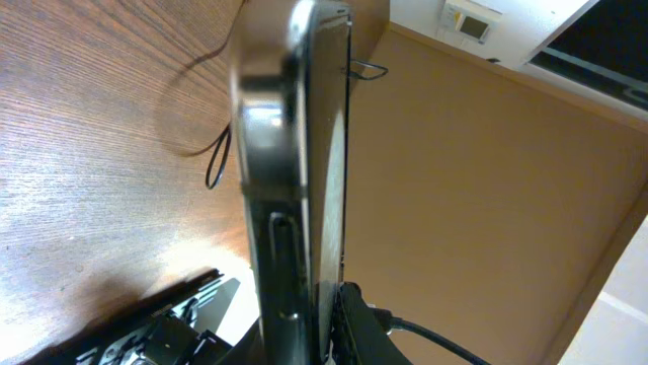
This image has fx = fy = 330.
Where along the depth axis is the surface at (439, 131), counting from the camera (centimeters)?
87.9 cm.
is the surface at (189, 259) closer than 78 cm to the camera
Yes.
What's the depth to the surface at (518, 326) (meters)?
0.822 m.
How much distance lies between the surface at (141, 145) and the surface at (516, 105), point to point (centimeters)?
86.5 cm.
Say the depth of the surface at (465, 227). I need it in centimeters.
85.4 cm.
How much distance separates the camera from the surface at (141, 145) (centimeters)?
31.1 cm.
